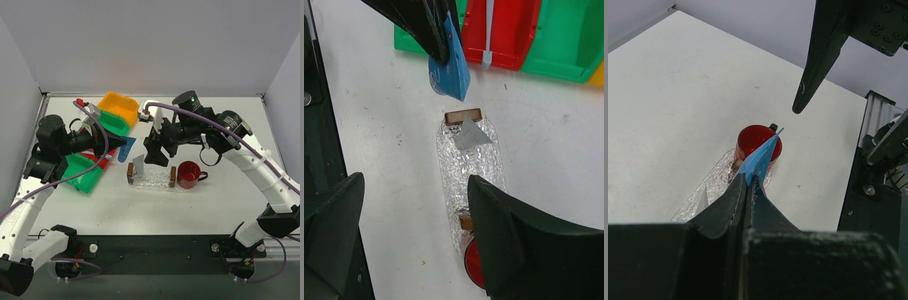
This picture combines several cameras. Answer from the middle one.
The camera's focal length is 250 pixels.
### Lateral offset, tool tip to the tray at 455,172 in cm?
7.2 to the right

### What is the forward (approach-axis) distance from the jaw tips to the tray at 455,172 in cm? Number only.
18.9

